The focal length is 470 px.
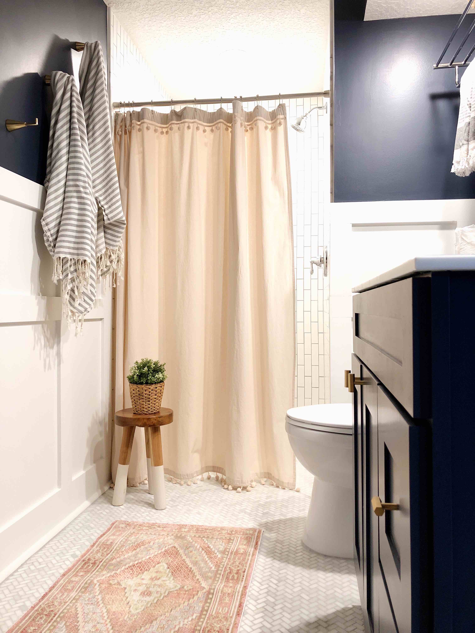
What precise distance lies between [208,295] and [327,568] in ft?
4.20

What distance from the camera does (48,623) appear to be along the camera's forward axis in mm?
1237

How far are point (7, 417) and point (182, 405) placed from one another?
2.93 ft

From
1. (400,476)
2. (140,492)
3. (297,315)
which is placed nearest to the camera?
(400,476)

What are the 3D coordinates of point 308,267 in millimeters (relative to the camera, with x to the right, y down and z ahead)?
(478, -330, 3148)

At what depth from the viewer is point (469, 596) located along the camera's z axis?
0.46 meters

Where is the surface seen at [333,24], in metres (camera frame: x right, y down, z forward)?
(0.43, -1.30, 2.10)

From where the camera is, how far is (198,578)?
1.45 metres

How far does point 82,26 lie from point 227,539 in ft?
7.14

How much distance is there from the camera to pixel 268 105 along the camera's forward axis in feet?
9.40

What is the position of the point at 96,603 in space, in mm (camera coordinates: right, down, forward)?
(-396, 806, 1320)

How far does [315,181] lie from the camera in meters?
3.05

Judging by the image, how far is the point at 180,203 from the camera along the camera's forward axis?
7.41 ft

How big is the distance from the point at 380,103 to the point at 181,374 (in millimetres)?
1526

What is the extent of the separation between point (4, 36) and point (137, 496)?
1.84 meters

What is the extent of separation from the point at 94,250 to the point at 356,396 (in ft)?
3.75

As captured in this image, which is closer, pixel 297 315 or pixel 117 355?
pixel 117 355

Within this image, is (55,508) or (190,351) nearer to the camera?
(55,508)

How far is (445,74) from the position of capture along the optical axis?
202cm

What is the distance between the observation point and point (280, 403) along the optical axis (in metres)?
2.23

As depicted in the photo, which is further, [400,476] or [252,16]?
[252,16]

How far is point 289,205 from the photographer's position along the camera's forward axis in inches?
88.2

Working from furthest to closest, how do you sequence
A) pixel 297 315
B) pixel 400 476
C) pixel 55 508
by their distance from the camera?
1. pixel 297 315
2. pixel 55 508
3. pixel 400 476
